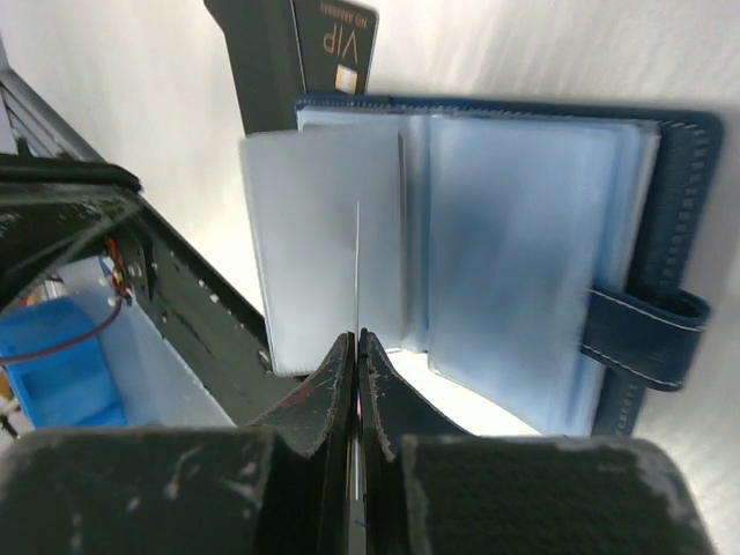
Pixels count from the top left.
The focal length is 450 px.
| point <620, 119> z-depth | 114 millimetres |
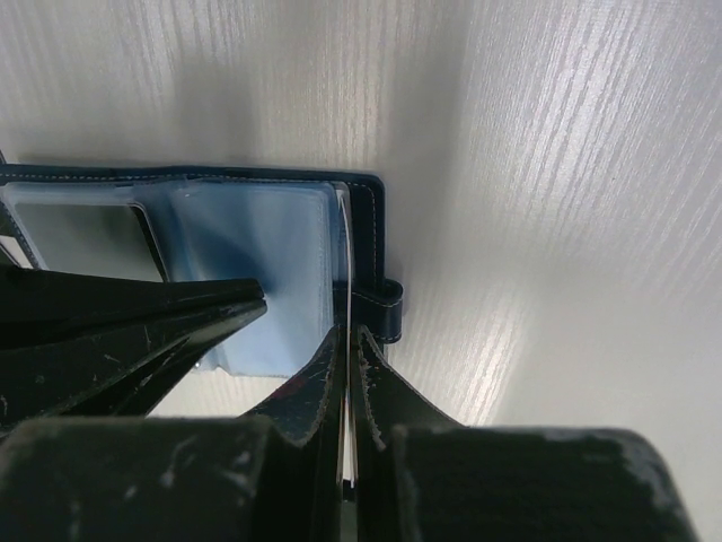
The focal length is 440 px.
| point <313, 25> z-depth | 125 millimetres |
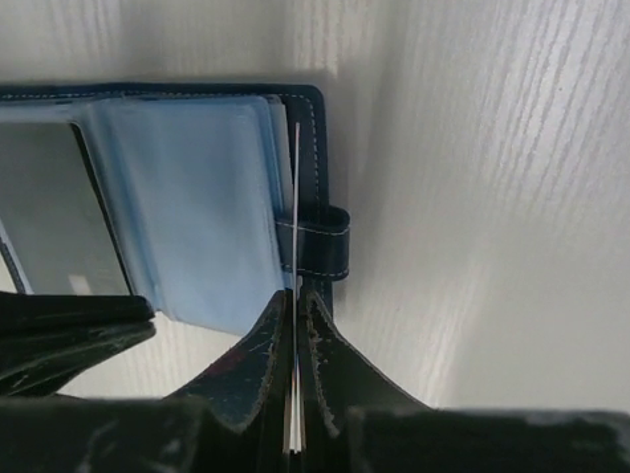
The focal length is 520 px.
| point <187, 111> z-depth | 170 millimetres |
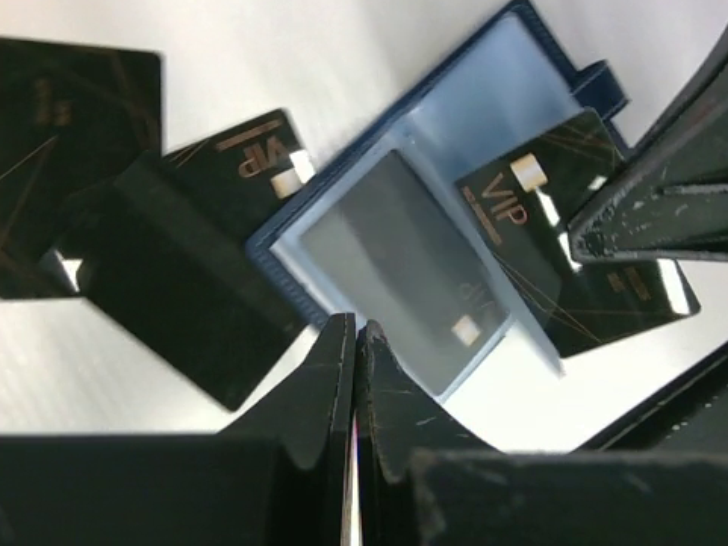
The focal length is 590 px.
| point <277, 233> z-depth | 216 millimetres |
